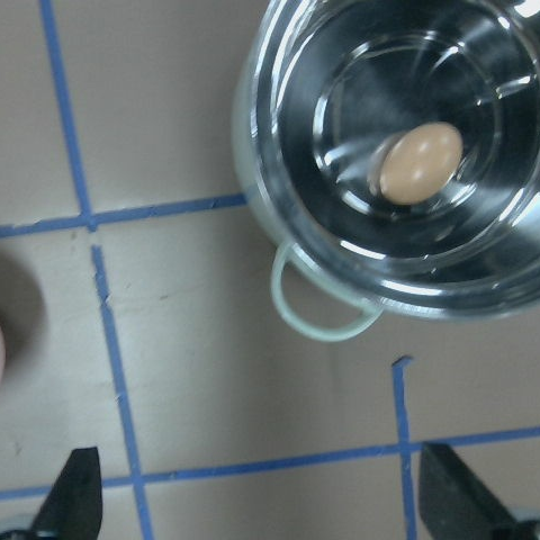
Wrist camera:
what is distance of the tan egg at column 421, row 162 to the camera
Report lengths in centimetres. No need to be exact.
35 centimetres
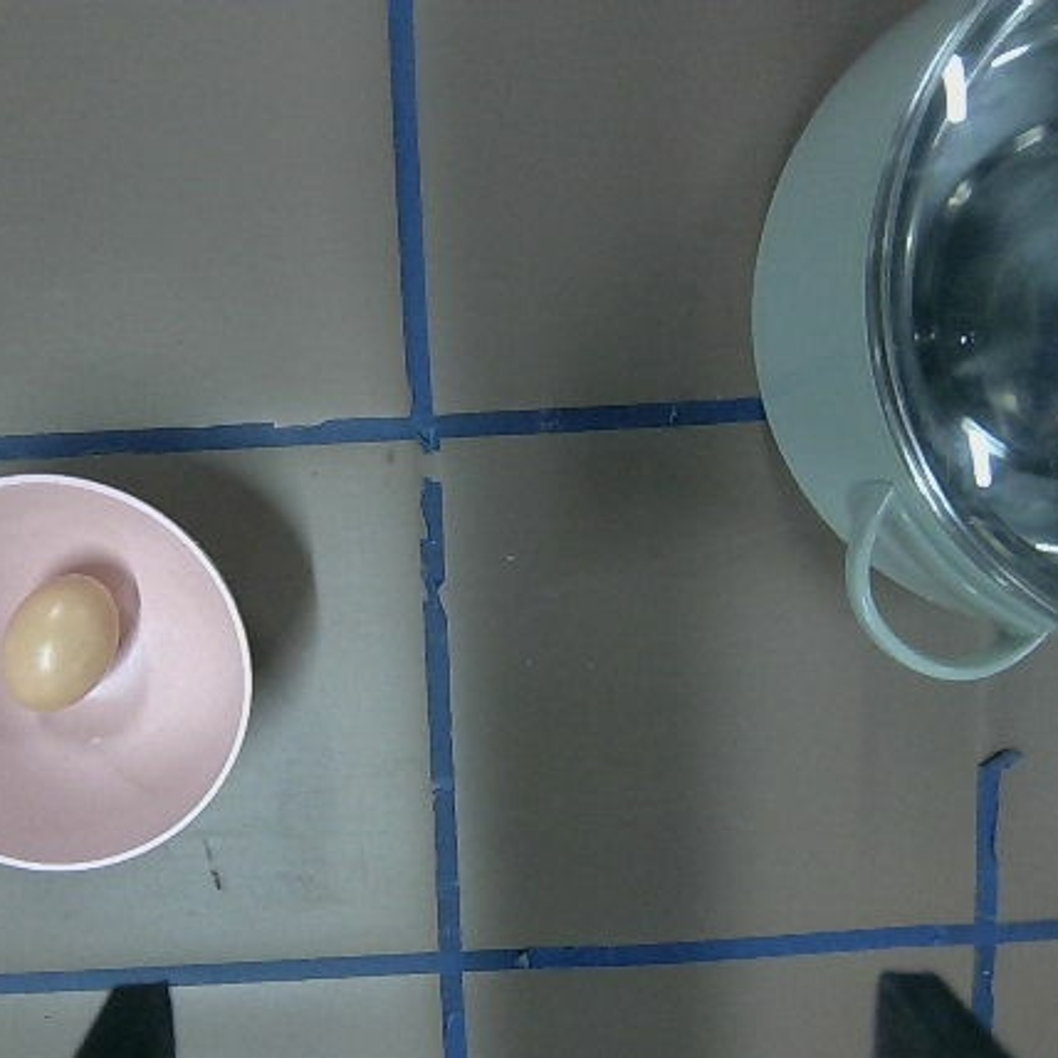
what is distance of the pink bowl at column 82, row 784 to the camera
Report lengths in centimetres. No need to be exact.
47 centimetres
